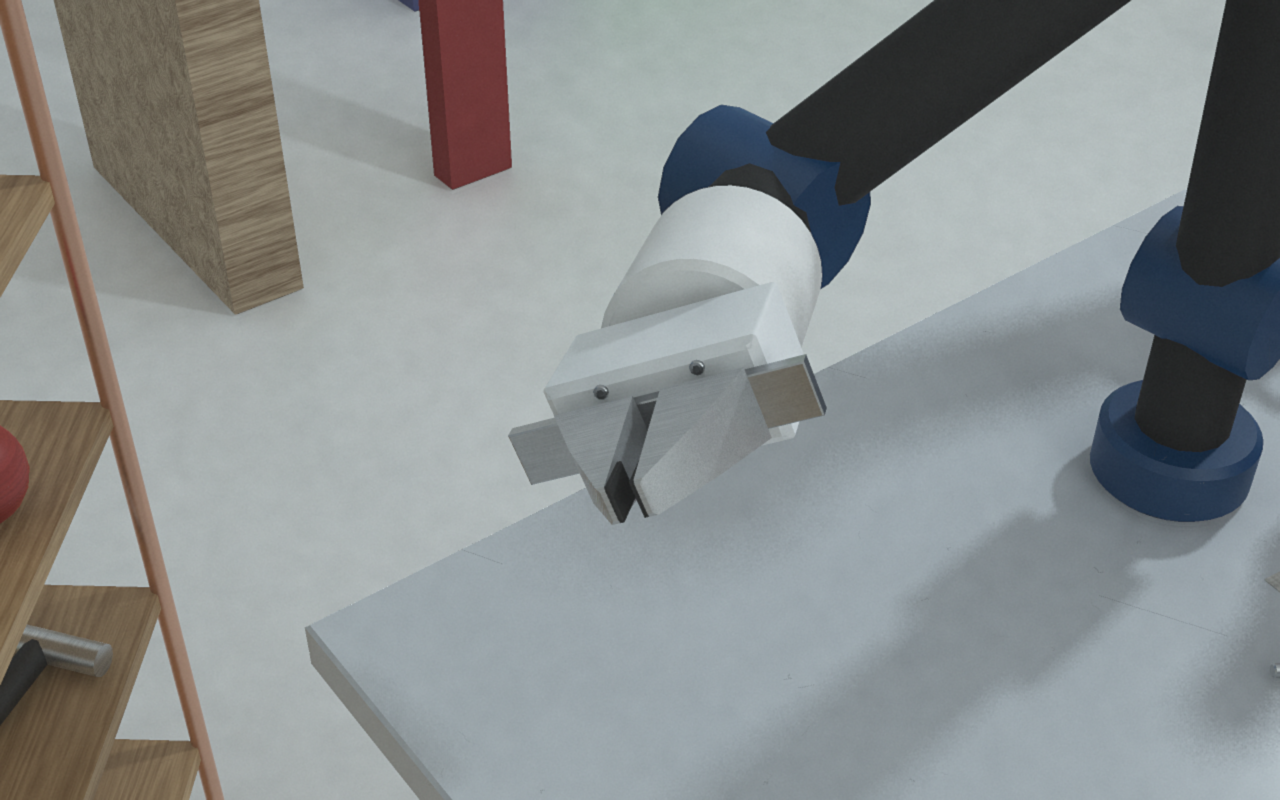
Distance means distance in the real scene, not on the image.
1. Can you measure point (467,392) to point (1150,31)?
163 cm
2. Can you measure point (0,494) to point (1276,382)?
81 cm
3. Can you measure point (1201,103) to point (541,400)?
140 cm
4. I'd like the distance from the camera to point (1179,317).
75 cm
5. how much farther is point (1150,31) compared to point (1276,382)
219 cm
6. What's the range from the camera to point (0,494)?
109 cm
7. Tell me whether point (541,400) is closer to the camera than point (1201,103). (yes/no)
yes
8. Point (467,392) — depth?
223 cm
